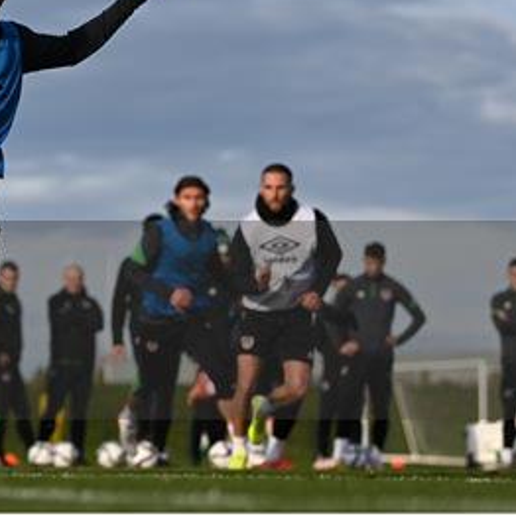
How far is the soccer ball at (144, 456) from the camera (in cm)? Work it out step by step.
Edge pixels: (128, 455), (161, 455)
Physical size ≈ 32.1 cm
Apparent size = 161 − 128 = 33 px
Focal length ≈ 1960 px
Distance = focal length × physical size ÷ apparent size = 1960 × 32.1 ÷ 33 = 1906.5 cm
